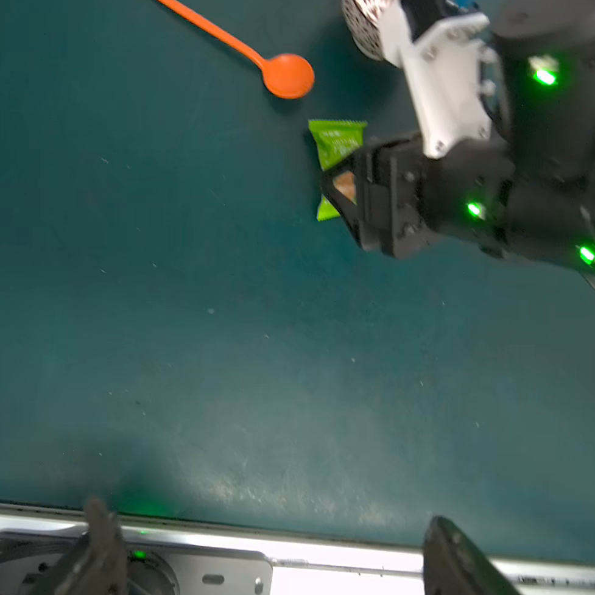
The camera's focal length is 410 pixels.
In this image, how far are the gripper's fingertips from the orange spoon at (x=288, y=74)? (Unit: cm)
That's about 35.7 cm.

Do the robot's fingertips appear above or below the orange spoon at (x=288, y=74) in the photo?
The robot's fingertips appear below the orange spoon at (x=288, y=74) in the photo.

